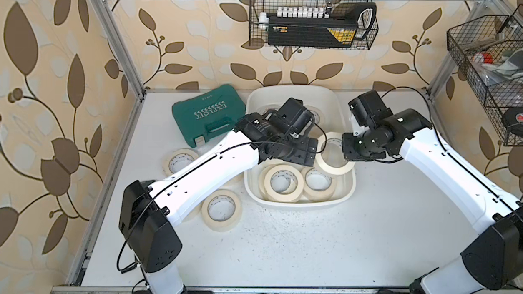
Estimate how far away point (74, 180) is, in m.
0.869
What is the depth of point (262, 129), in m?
0.541
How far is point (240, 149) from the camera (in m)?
0.516
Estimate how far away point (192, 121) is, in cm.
109.2
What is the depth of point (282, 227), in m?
0.890
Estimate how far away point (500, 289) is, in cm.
44.4
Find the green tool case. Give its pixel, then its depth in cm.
(201, 117), 108.5 cm
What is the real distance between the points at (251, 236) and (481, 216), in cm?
58.7
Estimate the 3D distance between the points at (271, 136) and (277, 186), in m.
0.469
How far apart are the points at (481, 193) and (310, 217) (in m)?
0.519
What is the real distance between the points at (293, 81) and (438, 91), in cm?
58.2
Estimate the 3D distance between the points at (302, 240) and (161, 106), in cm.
73.5
